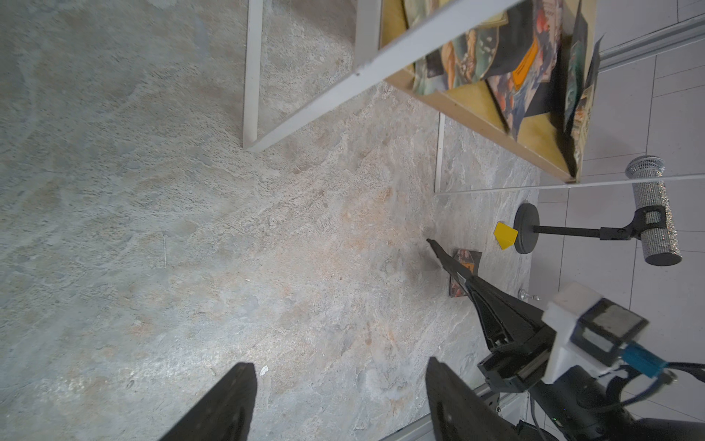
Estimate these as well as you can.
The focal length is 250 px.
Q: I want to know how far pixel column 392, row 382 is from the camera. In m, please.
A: 0.345
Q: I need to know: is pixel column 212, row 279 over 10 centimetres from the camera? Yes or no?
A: yes
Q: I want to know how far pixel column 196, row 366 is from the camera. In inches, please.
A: 7.9
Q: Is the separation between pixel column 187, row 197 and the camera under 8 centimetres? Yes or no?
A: no
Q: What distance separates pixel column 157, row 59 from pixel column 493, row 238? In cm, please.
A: 56.2
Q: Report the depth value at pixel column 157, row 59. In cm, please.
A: 17.5
